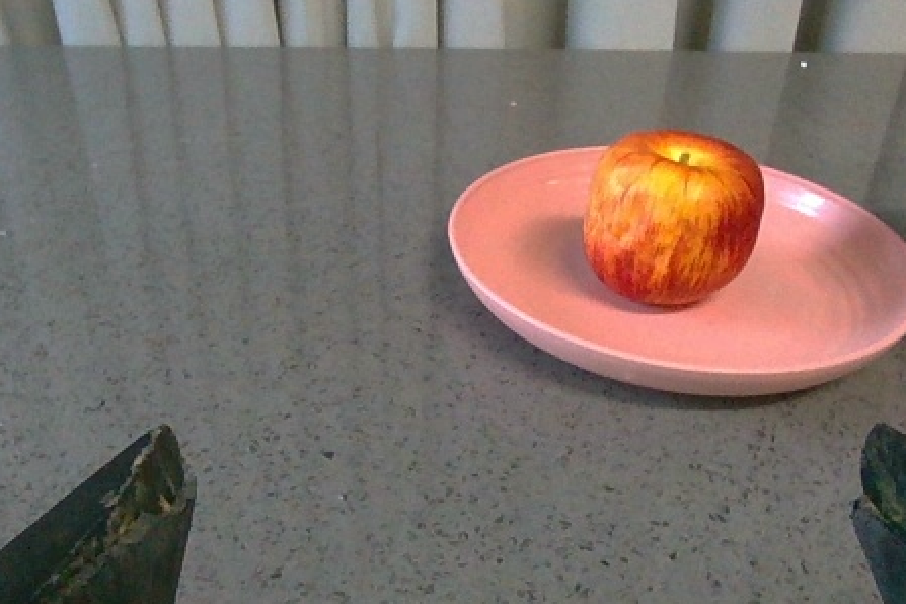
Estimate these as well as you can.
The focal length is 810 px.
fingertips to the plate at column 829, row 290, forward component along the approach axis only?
21.7 cm
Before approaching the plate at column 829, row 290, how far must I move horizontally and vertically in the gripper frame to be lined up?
Right by 16.1 cm, then down by 11.3 cm
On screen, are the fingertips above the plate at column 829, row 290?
No
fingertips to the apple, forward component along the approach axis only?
19.6 cm
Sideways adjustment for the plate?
Right by 16.1 cm
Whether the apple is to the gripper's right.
Yes
